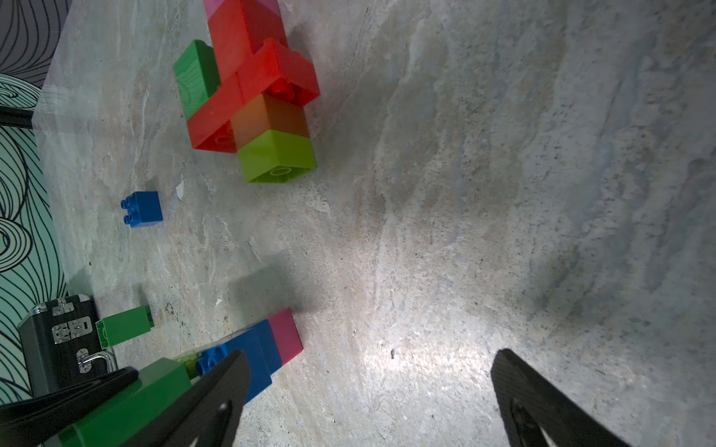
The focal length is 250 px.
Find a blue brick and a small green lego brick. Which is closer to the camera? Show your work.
Blue brick: pixel (143, 207), depth ≈ 26.8 cm
Small green lego brick: pixel (277, 157), depth ≈ 14.2 cm
Compare the depths: 14.2 < 26.8
Closer to the camera: small green lego brick
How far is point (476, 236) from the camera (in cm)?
12.3
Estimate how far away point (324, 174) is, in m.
0.164
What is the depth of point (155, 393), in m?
0.128
